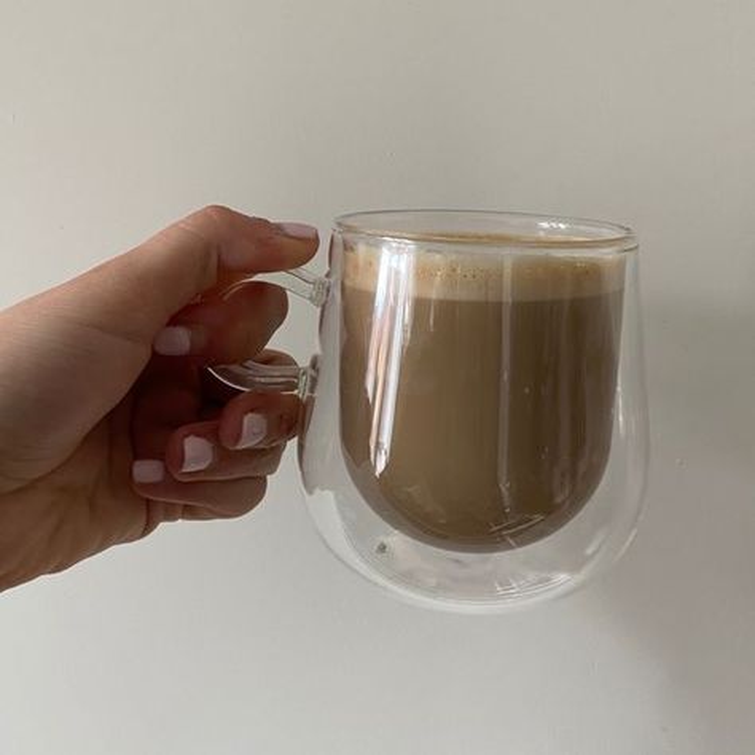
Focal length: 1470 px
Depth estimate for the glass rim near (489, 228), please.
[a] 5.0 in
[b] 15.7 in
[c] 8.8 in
b
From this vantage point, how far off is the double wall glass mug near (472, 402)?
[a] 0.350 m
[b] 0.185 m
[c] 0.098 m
a
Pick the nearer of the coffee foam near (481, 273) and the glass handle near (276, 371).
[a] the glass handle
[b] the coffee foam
b
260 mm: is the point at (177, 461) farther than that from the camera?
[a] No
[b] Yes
b
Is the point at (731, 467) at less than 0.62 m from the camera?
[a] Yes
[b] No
a
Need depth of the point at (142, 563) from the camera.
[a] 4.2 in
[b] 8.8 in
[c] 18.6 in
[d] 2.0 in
c
